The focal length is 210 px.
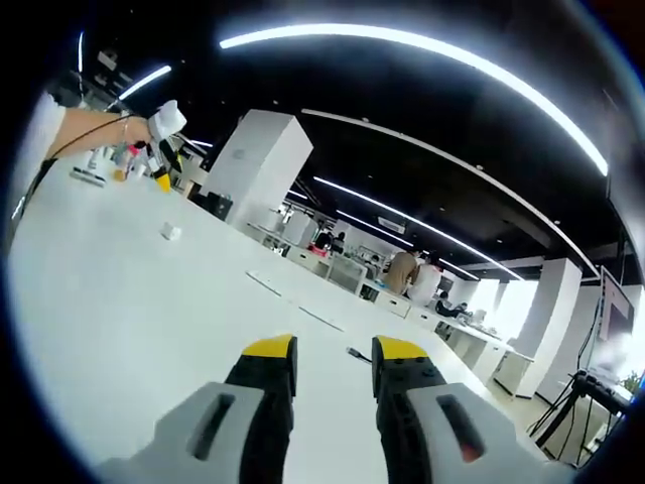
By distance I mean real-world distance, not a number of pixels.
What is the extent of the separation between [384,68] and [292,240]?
7.997 feet

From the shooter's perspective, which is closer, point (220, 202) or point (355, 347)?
point (355, 347)

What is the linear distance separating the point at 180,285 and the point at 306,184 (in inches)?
192.56

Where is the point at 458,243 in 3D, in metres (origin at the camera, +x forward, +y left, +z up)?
(4.642, -3.058, 0.068)

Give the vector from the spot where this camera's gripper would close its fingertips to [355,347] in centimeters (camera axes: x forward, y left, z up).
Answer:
(28.0, -3.3, -15.5)

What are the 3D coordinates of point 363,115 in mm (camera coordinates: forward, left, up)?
(2640, -420, 1885)

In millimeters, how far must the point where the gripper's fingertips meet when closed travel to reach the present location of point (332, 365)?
212

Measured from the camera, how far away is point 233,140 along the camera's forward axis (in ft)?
10.28

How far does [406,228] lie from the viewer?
475.1 centimetres

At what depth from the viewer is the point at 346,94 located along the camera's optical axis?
7.729 feet

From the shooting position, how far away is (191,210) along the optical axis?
1.05 metres

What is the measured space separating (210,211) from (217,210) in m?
0.12

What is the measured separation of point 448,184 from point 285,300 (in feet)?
11.52

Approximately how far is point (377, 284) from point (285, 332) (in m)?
2.76

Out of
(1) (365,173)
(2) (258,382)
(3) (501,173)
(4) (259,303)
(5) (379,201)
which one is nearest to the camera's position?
(2) (258,382)

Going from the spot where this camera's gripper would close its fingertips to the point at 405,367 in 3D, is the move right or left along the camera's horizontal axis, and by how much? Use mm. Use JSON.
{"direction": "right", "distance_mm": 18}

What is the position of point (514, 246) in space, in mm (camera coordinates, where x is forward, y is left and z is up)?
(3521, -4052, -6)

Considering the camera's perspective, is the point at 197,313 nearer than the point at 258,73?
Yes

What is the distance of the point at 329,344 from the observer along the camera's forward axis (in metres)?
0.37

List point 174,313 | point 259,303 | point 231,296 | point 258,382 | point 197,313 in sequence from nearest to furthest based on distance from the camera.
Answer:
1. point 258,382
2. point 174,313
3. point 197,313
4. point 231,296
5. point 259,303

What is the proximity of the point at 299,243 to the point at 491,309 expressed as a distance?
5.45 meters

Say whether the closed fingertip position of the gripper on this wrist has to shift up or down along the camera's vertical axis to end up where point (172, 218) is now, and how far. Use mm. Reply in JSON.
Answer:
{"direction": "up", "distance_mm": 161}

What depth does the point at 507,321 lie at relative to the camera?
3926 mm

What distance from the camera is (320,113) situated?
2796 millimetres

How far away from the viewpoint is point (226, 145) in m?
3.15

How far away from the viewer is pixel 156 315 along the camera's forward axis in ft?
0.57
